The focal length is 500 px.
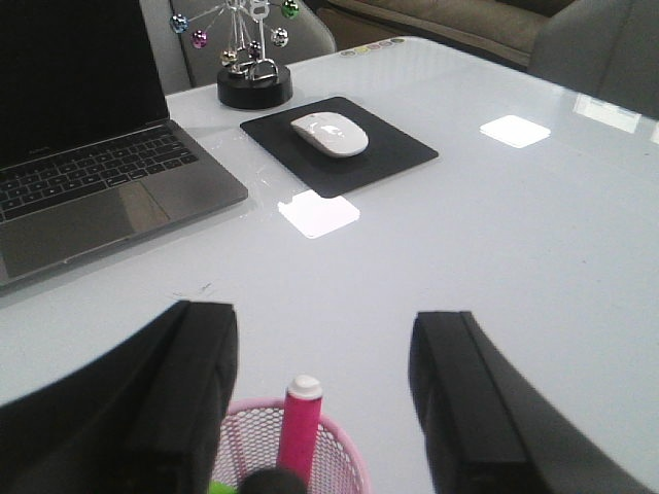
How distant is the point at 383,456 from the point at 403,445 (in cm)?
1.4

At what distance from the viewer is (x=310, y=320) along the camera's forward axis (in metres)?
0.393

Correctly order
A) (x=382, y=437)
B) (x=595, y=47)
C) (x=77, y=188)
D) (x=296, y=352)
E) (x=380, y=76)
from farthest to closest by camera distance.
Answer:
(x=595, y=47) → (x=380, y=76) → (x=77, y=188) → (x=296, y=352) → (x=382, y=437)

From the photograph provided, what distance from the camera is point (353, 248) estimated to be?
0.461 m

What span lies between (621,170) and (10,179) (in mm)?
658

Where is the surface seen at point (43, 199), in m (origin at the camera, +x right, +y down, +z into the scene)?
(-0.284, -0.025, 0.505)

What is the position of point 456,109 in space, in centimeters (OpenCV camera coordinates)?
(17.2, -15.6, 69.2)

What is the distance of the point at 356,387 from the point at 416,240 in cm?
16.9

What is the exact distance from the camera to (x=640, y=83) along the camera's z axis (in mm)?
845

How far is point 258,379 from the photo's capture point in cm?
35.2

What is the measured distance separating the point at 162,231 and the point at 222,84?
0.297 metres

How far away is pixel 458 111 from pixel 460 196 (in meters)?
0.207

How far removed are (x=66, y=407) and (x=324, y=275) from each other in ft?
1.187

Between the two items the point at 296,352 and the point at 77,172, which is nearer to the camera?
the point at 296,352

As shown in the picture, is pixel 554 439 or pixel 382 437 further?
pixel 382 437

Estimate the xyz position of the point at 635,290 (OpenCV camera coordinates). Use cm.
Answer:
(25.1, 5.5, 41.8)

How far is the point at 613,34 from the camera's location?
87.0cm

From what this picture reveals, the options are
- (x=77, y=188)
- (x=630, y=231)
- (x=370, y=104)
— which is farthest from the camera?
(x=370, y=104)

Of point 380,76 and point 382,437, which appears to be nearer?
point 382,437

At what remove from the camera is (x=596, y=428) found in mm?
323

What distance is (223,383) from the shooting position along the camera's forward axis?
101 millimetres

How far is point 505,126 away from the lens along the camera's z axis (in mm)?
652

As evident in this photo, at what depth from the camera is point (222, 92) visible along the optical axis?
2.310 feet
